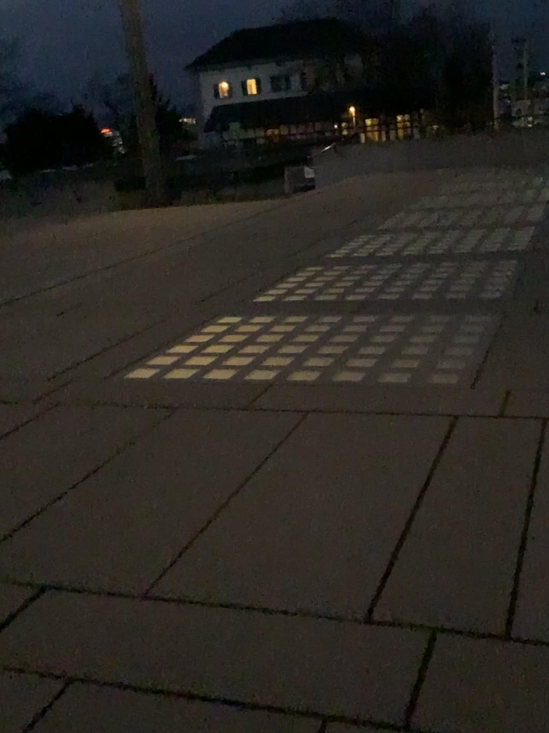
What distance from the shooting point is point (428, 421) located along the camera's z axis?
3.90 meters

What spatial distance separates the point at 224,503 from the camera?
3312mm

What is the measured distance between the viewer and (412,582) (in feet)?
8.51

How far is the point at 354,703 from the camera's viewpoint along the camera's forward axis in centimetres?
211

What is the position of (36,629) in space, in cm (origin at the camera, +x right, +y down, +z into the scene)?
(-73, 81, 261)

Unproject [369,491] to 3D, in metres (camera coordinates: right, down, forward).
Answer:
(0.37, 0.49, 3.27)

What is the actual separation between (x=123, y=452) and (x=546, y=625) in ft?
7.28

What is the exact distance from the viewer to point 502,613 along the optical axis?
2377mm

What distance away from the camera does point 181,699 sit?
7.27 ft

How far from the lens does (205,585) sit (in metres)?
2.73

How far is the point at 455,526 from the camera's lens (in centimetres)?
290

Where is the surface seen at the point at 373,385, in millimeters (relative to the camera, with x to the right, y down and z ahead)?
(537, 106, 4495)

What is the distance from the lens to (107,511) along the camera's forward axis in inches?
132
